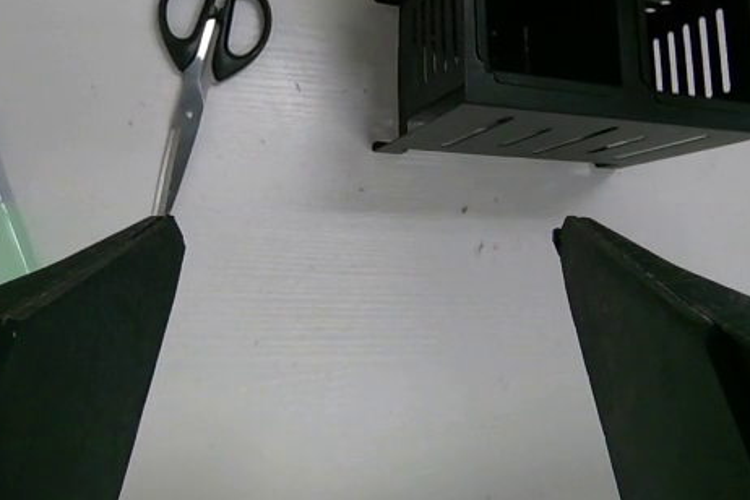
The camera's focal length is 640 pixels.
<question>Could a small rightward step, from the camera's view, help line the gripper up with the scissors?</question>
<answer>no</answer>
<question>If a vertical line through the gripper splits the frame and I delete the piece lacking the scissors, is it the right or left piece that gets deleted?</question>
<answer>right</answer>
